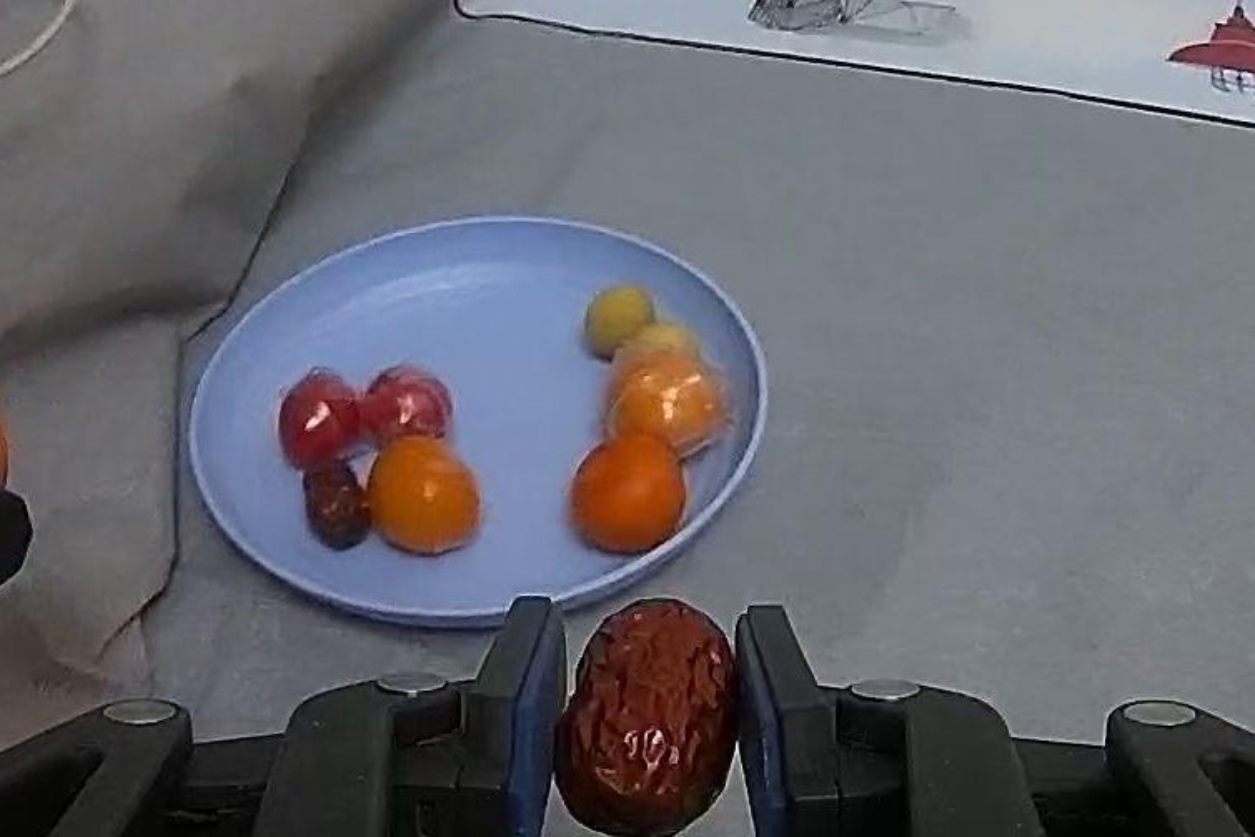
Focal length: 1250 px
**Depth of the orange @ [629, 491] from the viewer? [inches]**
15.1 in

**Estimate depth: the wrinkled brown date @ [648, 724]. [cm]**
11.9 cm

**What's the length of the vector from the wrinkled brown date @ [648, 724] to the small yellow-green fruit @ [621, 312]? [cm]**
34.6 cm

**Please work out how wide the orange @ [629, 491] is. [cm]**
3.6 cm

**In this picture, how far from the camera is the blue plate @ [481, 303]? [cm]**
48.9 cm

